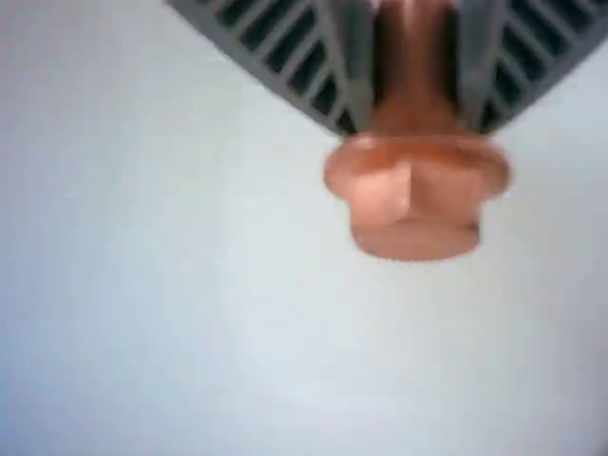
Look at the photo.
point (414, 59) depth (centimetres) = 7.5
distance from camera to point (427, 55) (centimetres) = 7.5
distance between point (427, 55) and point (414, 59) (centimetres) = 0.2
